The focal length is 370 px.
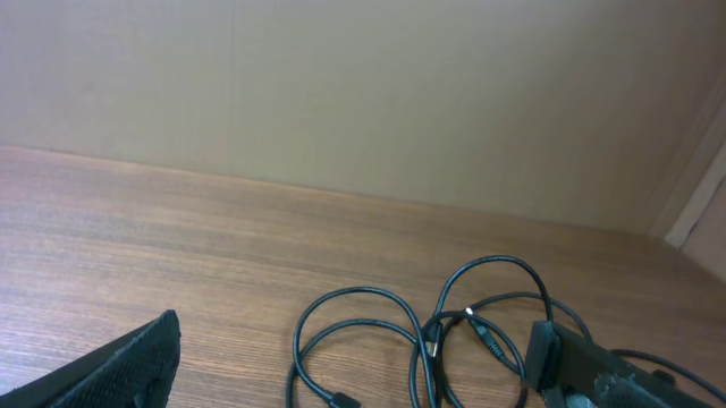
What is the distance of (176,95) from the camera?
0.58 metres

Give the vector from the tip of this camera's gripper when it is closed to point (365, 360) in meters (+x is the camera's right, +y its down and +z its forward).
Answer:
(0.006, 0.103, 0.224)

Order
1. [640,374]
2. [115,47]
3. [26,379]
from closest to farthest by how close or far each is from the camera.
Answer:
[640,374]
[26,379]
[115,47]

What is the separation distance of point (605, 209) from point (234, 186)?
62.7 centimetres

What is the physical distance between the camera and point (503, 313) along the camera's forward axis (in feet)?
1.31

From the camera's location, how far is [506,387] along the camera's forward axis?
31.4 cm

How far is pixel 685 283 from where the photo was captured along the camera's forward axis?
1.672ft

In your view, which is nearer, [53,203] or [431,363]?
[431,363]

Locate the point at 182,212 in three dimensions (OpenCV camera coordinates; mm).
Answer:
(-243, 13, 502)

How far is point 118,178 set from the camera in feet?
1.86

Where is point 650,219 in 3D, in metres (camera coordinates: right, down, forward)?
(0.504, 0.028, 0.630)

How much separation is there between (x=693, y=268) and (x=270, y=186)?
0.68 meters

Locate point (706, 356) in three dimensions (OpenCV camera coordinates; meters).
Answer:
(0.362, 0.160, 0.382)

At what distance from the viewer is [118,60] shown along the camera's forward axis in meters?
0.56

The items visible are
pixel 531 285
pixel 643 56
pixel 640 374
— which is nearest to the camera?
pixel 640 374

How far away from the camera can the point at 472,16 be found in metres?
0.51

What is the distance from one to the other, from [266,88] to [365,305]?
0.37 m

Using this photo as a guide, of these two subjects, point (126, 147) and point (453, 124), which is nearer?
point (453, 124)

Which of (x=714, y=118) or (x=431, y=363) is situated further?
(x=714, y=118)

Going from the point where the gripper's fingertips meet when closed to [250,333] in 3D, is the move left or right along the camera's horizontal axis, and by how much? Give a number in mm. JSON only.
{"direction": "left", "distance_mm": 98}

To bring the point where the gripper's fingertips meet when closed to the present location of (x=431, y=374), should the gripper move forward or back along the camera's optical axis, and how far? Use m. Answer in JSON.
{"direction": "forward", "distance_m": 0.192}

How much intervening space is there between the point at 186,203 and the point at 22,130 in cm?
36.2

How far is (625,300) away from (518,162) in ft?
0.82

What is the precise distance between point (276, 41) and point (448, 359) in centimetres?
48.0

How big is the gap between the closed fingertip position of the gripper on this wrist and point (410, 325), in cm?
28.8

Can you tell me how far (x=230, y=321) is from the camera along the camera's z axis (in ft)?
1.11

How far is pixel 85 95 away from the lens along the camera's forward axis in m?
0.59
